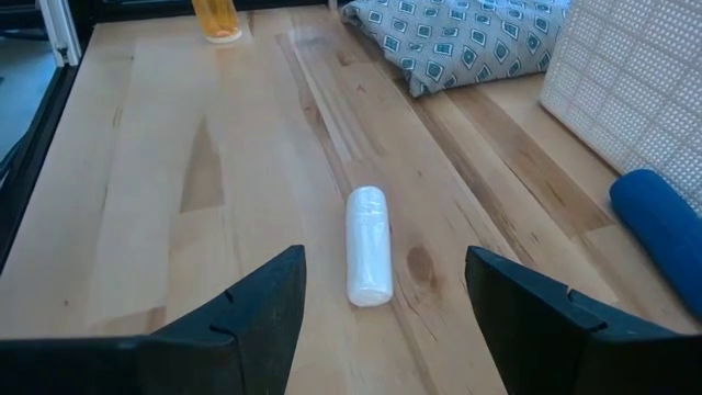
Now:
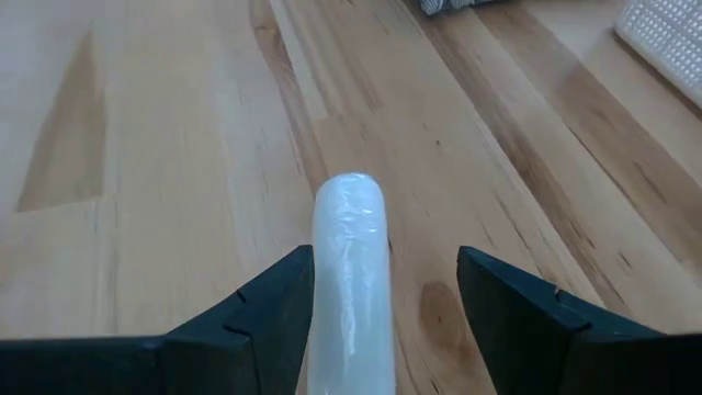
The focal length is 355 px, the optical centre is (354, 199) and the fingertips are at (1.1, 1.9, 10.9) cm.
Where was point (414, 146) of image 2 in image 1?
[404, 175]
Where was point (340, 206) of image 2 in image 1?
[362, 201]
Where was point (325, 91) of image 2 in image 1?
[349, 145]
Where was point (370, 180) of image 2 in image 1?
[378, 189]
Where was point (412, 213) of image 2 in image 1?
[404, 213]
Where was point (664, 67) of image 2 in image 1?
[568, 124]
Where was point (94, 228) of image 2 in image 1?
[223, 221]
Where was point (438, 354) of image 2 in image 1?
[419, 284]
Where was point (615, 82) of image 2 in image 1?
[538, 134]
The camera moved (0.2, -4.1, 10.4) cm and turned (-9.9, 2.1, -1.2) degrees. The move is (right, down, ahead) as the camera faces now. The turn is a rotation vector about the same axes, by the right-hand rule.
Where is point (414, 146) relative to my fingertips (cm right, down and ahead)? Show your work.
Same point in image 1: (404, 175)
Lens distortion: small
Without the rotation = (404, 175) rotated by (9.9, -2.1, 1.2) degrees = (393, 113)
Disparity in y = 113 − 146 = -33 px
Pixels from centre = 113 − 199 = -86 px
Depth = (focal length × move down − pixels from centre × move ahead) / disparity = (355 × (-4.1) − (-86) × 10.4) / (-33) = (-1455.5 − (-894.4)) / (-33) = -561.1 / (-33) = 17.0 cm
Right of the camera = (x − centre x) × depth / focal length = (414 − 354) × 17.0 / 355 = 2.9 cm
Down from the camera = (y − centre y) × depth / focal length = (146 − 199) × 17.0 / 355 = -2.5 cm
Offset = (right, down, depth) − fingertips = (2.9, -2.5, 17.0) − (1.1, 1.9, 10.9) = (1.8, -4.4, 6.1) cm
Is that point where the fingertips would close? no
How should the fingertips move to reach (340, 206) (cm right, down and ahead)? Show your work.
Same point in image 1: (362, 201)
Lens distortion: small
Without the rotation = (362, 201) rotated by (9.9, -2.1, 1.2) degrees = (350, 139)
Disparity in y = 139 − 206 = -67 px
Pixels from centre = 139 − 199 = -60 px
Depth = (focal length × move down − pixels from centre × move ahead) / disparity = (355 × (-4.1) − (-60) × 10.4) / (-67) = (-1455.5 − (-624)) / (-67) = -831.5 / (-67) = 12.4 cm
Right of the camera = (x − centre x) × depth / focal length = (340 − 354) × 12.4 / 355 = -0.5 cm
Down from the camera = (y − centre y) × depth / focal length = (206 − 199) × 12.4 / 355 = 0.2 cm
Offset = (right, down, depth) − fingertips = (-0.5, 0.2, 12.4) − (1.1, 1.9, 10.9) = (-1.6, -1.7, 1.5) cm
Is that point where the fingertips would close? no
